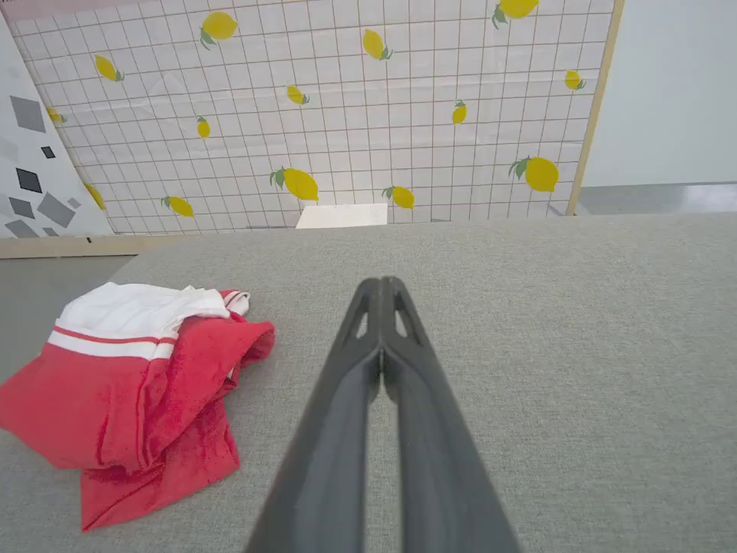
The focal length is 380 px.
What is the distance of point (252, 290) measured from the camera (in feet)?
1.166

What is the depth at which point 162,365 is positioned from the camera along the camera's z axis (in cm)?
21.2

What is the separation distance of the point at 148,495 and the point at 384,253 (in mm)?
271

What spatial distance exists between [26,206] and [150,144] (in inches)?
19.05

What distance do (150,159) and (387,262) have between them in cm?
83.1

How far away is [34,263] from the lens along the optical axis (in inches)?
45.73

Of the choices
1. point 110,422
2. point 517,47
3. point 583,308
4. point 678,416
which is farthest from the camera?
point 517,47

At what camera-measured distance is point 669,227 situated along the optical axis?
15.59 inches

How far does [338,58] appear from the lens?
29.76 inches

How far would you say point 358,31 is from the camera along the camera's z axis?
0.724m

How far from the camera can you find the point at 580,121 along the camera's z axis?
0.811 m

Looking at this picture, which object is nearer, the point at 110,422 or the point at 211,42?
the point at 110,422

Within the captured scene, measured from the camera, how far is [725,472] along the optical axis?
0.195m

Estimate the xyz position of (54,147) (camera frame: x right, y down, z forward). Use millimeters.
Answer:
(-797, -326, 904)

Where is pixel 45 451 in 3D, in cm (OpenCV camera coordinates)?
(-16.9, 9.2, 19.1)

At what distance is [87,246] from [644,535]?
137.2cm

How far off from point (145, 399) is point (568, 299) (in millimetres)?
307

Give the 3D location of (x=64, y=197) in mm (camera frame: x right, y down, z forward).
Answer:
(-842, -218, 998)

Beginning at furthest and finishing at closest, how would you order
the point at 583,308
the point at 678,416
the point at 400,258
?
the point at 400,258
the point at 583,308
the point at 678,416

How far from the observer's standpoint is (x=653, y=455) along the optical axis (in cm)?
20.6

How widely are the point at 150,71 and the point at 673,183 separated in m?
1.428

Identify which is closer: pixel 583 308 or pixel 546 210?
pixel 583 308

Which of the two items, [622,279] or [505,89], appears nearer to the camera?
[622,279]
